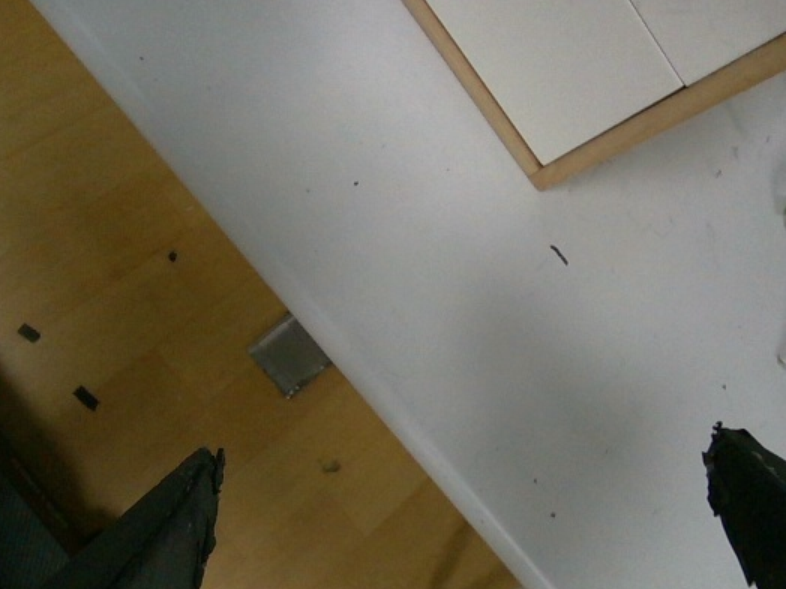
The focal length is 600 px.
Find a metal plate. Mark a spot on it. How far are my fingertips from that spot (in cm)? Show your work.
Where the fingertips would meet: pixel (437, 451), depth ≈ 10.0 cm
Metal plate: pixel (288, 357), depth ≈ 101.4 cm
Ahead = object depth - fingertip depth = 101.4 - 10.0 = 91.4 cm
Right of the fingertips ≈ -18.0 cm
Down from the fingertips ≈ 4.6 cm
Total distance = sqrt(ahead^2 + right^2 + down^2) = sqrt(91.4^2 + (-18.0)^2 + 4.6^2) = 93.3 cm
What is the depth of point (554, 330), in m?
0.35
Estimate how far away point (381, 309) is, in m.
0.31
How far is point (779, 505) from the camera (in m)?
0.08
